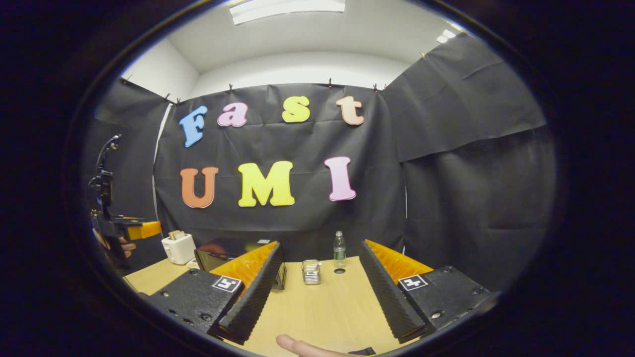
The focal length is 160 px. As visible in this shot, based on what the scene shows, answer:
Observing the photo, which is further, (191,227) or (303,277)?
(191,227)

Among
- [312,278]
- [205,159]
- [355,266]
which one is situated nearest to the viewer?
[312,278]

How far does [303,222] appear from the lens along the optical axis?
0.943 meters

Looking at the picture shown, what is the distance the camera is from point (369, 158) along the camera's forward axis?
3.432 feet

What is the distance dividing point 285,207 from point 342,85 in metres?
1.212

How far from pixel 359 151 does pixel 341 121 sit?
282mm

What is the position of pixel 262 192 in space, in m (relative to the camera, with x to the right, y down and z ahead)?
(-0.352, 0.073, 0.945)

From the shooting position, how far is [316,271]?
578 mm

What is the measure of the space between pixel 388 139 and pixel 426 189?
0.512m

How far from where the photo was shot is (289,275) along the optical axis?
642mm

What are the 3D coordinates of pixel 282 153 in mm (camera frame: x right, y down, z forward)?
(-236, -210, 1003)

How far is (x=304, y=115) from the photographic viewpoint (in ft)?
3.435

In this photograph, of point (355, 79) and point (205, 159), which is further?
point (355, 79)

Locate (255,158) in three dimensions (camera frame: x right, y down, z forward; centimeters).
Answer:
(-41.4, -17.3, 97.0)

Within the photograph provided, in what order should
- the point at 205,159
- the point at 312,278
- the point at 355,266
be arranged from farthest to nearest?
the point at 205,159 > the point at 355,266 > the point at 312,278

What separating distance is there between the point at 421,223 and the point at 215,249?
110.7 cm

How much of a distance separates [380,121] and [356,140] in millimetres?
310

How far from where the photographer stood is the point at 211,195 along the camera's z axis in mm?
871

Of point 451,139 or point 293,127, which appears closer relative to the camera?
point 451,139

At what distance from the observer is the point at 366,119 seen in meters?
1.081

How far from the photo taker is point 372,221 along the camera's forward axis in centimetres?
98.1

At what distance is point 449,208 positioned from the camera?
608 millimetres

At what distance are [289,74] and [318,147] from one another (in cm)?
93.3
